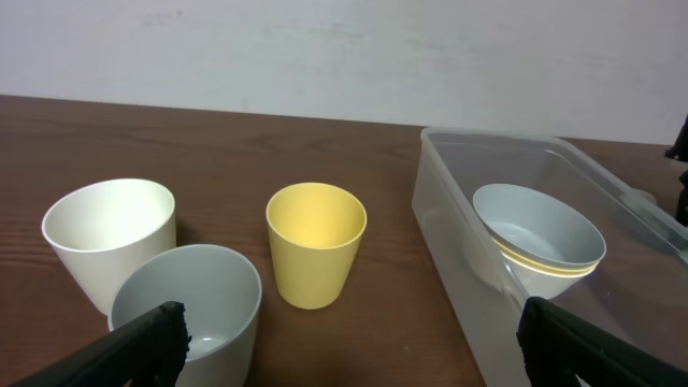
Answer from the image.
1. In this image, should the gripper shift left or right to widen the gap between itself and the container near x=629, y=299?
a: right
b: left
b
2. If the camera stays put, does the white cup near x=109, y=227 need to go right or left to end up horizontally centred?
a: left
b: right
b
3. Does the yellow cup near x=316, y=215 sit left of your fingertips?
a: Yes
b: No
a
4. Judging by the image, which way, down or up, should the white cup near x=109, y=227 go to reach the container near x=629, y=299?
a: up
b: down
b
5. What vertical direction in the picture is the yellow cup near x=316, y=215 from the container near x=629, y=299, up or down?
a: up
b: down
a
